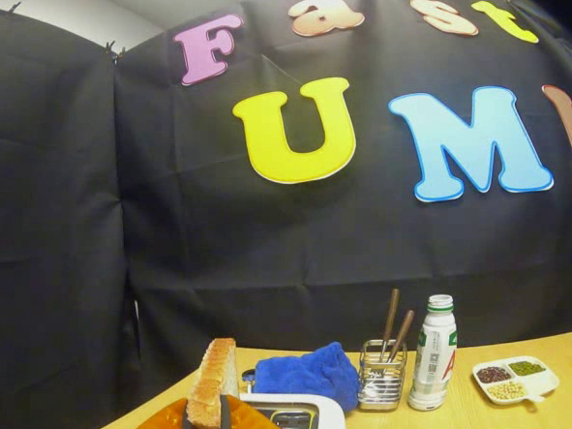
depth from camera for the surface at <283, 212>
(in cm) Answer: 76.9 cm.
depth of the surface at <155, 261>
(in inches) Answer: 34.6 in.
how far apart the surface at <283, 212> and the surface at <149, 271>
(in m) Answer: 0.468 m.
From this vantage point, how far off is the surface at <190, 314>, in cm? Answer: 82.6 cm.
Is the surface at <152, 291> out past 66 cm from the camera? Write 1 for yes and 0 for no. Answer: 1
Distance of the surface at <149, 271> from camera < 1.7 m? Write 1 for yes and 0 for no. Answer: 1
